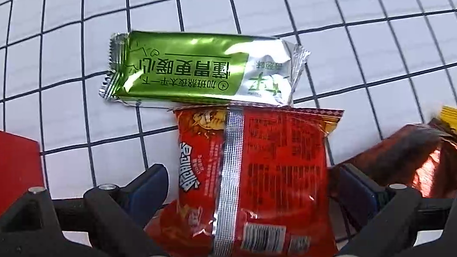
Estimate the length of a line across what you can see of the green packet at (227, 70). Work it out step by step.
Physical size ≈ 12.0 cm
Opposite edges: (109, 67), (301, 73)
Apparent size = √((301 - 109)² + (73 - 67)²) = 192 px
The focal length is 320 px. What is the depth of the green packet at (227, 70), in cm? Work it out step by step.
Depth = focal length × physical size / apparent size = 320 × 12.0 / 192 = 20.0 cm
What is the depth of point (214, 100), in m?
0.186
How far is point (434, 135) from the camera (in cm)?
14.7
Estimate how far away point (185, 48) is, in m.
0.191
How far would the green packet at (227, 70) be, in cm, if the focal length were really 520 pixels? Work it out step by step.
Depth = focal length × physical size / apparent size = 520 × 12.0 / 192 = 32.5 cm
